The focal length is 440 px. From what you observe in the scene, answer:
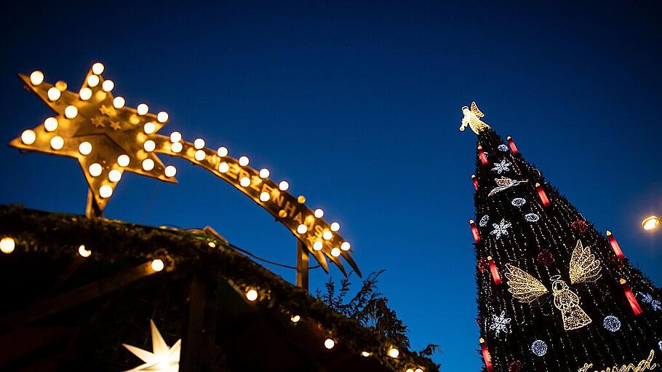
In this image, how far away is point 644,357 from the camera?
19.0 meters

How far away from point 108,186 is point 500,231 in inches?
1092

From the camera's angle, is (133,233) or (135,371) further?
(135,371)

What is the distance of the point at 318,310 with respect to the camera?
5.33 meters

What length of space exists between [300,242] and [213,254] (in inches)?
121

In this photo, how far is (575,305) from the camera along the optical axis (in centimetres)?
2277

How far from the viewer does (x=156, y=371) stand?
5414mm

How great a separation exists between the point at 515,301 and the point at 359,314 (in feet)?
48.7

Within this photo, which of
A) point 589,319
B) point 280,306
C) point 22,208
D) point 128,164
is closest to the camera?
point 22,208

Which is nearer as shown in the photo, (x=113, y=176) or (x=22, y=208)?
(x=22, y=208)

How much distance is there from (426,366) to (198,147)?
5.13 meters

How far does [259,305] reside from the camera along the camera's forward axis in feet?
18.7

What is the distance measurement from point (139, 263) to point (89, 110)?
2562 millimetres

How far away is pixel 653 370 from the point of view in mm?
18219

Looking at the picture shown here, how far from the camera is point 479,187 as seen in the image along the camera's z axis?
109 feet

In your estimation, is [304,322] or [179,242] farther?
[304,322]

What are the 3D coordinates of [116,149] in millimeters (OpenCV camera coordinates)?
(-3043, -515, 6215)

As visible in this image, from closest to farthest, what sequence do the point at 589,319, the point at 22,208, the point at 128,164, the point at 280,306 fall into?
the point at 22,208 → the point at 280,306 → the point at 128,164 → the point at 589,319

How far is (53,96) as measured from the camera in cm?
577

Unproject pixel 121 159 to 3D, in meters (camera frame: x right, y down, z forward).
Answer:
(-2.94, -0.38, 6.16)

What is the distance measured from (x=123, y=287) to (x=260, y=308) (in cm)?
169

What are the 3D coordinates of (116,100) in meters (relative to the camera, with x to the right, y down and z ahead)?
(-3.19, -1.27, 6.54)

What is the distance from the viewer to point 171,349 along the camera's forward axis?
5.49 m
